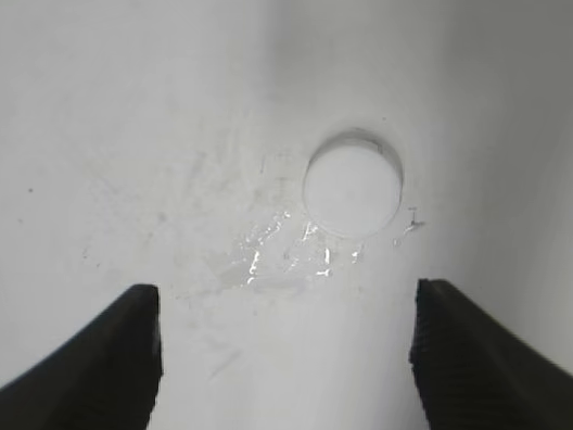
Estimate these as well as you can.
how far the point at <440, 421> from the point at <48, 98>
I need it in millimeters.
198 millimeters.
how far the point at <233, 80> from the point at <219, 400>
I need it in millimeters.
156 millimeters.
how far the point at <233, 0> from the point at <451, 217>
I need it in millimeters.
120 millimeters.
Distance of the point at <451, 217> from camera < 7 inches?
Nope.
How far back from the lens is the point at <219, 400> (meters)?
0.267 meters.
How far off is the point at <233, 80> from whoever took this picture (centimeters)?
21.0 centimeters.
